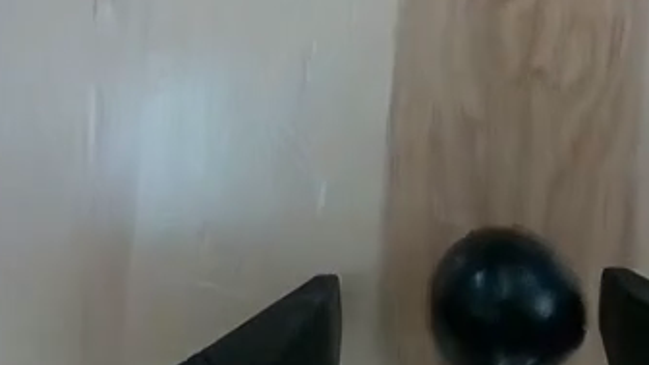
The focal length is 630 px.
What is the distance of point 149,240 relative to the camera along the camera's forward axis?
0.115 meters

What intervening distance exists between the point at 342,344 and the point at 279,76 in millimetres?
50

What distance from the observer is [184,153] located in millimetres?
114

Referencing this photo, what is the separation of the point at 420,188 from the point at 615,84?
0.136 ft

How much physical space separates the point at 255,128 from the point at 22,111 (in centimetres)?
4.0

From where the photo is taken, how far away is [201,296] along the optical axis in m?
0.115

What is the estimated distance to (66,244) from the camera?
0.116 metres

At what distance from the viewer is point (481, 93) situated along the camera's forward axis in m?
0.112

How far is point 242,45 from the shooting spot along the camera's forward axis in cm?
11.4

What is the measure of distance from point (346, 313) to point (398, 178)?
26 mm

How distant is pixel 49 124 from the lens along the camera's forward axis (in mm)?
115

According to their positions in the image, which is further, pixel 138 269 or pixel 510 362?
pixel 138 269

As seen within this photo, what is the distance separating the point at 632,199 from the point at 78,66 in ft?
0.337

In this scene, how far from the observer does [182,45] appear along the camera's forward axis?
0.114 metres

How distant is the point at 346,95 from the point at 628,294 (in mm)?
58

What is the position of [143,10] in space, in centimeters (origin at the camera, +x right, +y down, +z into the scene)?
(-3.1, -3.0, 11.4)

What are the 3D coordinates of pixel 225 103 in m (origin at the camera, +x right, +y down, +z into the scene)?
(-0.017, -0.014, 0.114)

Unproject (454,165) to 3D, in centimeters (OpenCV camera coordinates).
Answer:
(2.4, -0.3, 11.2)

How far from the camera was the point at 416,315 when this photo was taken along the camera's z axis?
0.113 meters

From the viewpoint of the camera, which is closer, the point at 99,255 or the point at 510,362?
the point at 510,362
